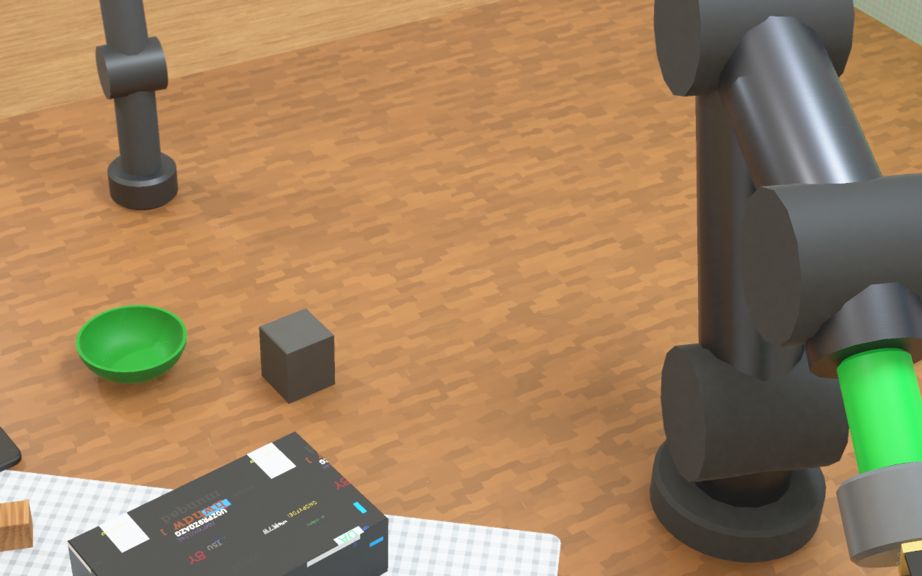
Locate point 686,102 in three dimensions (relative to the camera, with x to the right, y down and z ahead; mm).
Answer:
(261, -215, 1822)

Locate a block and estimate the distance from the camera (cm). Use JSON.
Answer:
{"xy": [297, 355], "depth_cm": 133.9}

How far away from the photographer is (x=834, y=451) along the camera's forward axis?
1194 mm

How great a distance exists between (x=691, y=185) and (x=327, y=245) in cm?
40.2

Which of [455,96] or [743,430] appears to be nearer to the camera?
[743,430]

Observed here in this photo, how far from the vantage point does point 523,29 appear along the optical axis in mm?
1958

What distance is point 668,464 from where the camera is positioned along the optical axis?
1.27 m

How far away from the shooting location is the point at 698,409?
1.17m

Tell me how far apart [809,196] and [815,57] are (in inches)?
5.20

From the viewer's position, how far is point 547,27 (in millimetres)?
1966

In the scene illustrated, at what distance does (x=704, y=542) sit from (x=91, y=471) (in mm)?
500

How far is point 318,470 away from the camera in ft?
3.98

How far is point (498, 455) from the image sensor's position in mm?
1321

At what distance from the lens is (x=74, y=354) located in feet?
4.63

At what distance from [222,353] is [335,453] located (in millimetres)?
172

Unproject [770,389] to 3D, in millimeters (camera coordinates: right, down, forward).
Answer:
(231, 76, 1171)

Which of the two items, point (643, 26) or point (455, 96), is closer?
point (455, 96)

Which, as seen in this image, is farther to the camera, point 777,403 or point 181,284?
point 181,284
